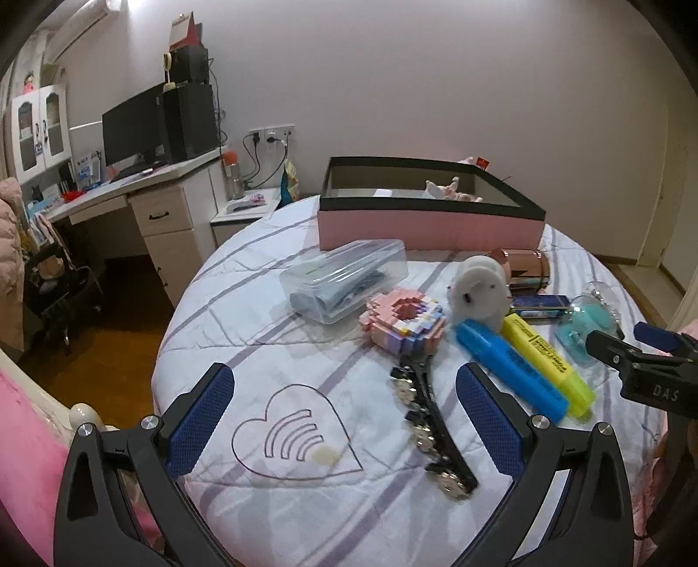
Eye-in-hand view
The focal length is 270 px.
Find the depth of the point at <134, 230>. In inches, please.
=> Looks like 60.4 inches.
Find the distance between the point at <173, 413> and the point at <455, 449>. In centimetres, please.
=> approx 12.5 centimetres
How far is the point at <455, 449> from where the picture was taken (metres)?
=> Approximately 0.108 metres.
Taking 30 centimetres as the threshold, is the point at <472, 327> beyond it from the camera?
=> no
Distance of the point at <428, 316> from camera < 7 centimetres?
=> no
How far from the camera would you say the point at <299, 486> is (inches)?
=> The depth is 4.1 inches.
